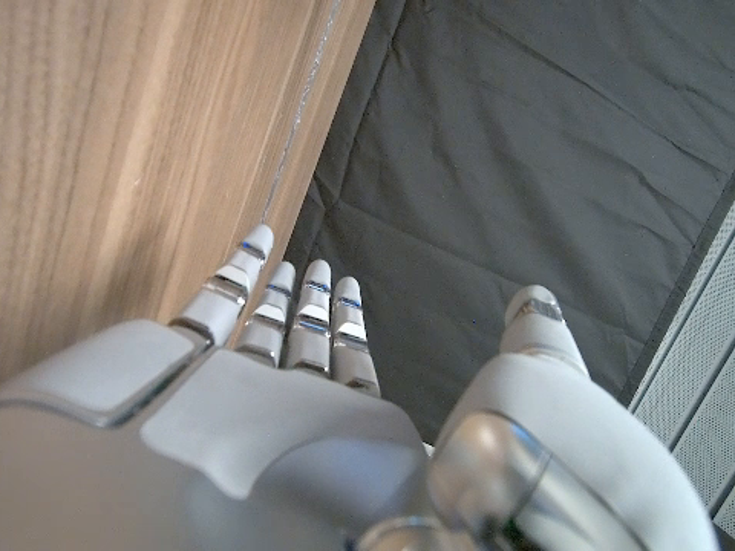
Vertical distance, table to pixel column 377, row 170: 10.7 cm
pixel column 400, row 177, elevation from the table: 15.3 cm
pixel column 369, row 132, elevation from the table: 6.7 cm
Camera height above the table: 10.1 cm
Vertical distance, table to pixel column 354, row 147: 5.1 cm
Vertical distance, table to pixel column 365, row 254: 14.6 cm
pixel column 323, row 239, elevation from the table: 5.8 cm
